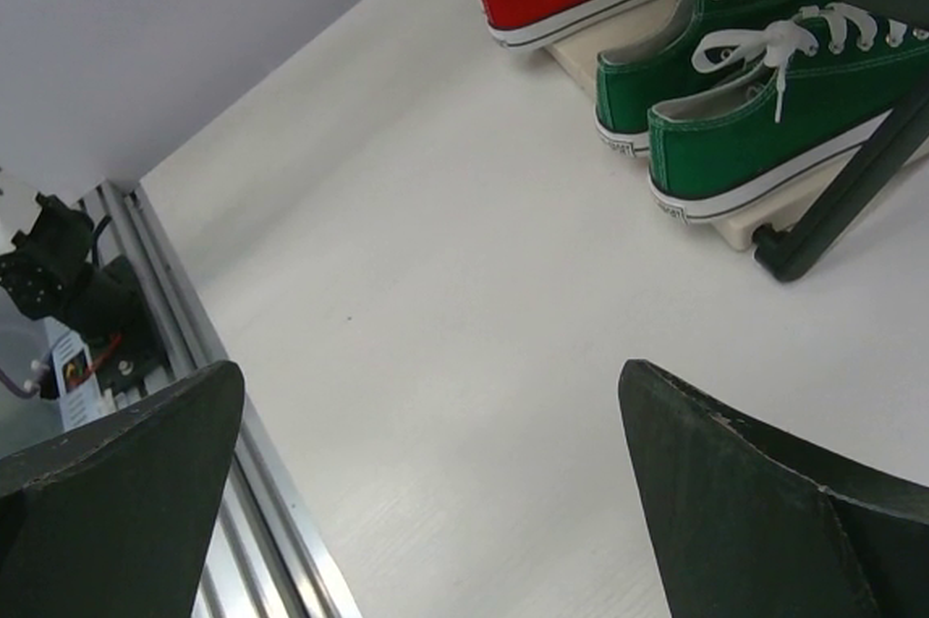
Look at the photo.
how far from the rail at pixel (237,546) are the gripper tips right now
A rough figure will do. Write numbers in words.
Three hundred sixty-four millimetres.
